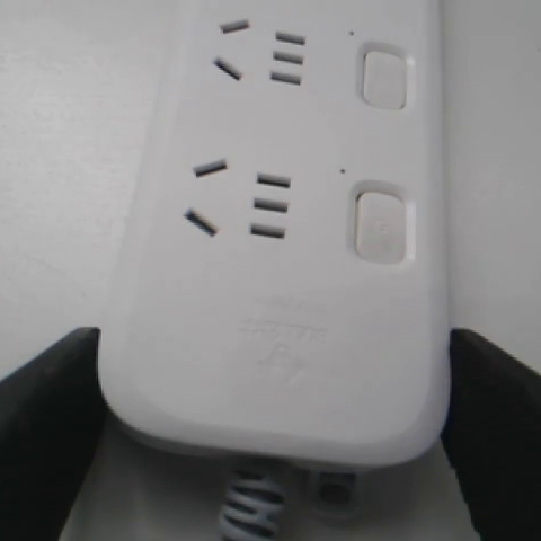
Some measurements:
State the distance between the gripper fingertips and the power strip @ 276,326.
Approx. 1.2 in
